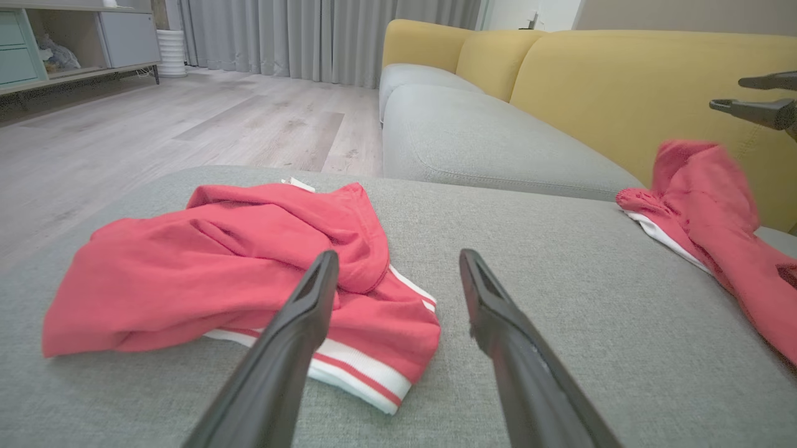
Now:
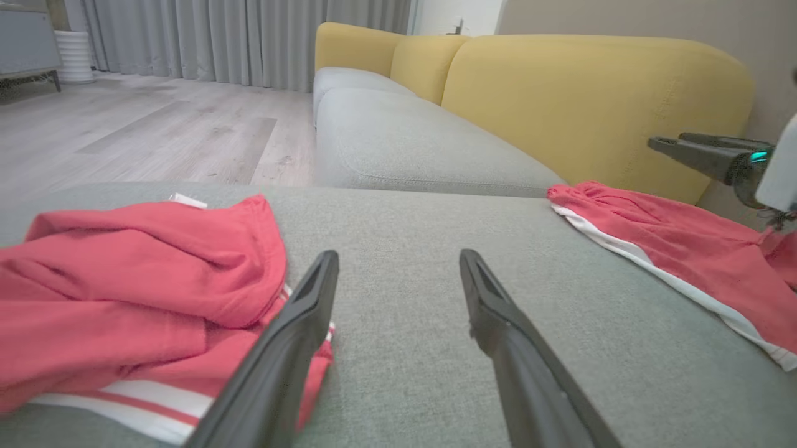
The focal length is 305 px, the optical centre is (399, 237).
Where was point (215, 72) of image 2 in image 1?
[290, 68]
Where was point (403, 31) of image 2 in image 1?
[472, 26]
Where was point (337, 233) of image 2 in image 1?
[426, 221]
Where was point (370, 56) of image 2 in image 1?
[437, 53]
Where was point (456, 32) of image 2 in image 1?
[529, 27]
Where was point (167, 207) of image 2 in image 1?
[289, 188]
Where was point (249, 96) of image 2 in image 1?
[320, 92]
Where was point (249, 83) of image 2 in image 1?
[319, 79]
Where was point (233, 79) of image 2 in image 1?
[305, 75]
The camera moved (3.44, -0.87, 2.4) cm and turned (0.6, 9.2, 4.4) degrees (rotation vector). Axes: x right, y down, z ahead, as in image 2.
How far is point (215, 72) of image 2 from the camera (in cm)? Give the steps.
In image 1: (290, 68)
Lens distortion: small
Without the rotation = (290, 68) rotated by (-0.6, -9.2, -4.4) degrees = (218, 71)
Disparity in x = 218 - 215 = 3 px, too small to triangulate
Depth by eye ~ 293.2 cm
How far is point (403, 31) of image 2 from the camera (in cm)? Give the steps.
In image 1: (472, 26)
Lens distortion: small
Without the rotation = (472, 26) rotated by (-0.6, -9.2, -4.4) degrees = (406, 32)
Disparity in x = 406 - 403 = 3 px, too small to triangulate
Depth by eye ~ 317.8 cm
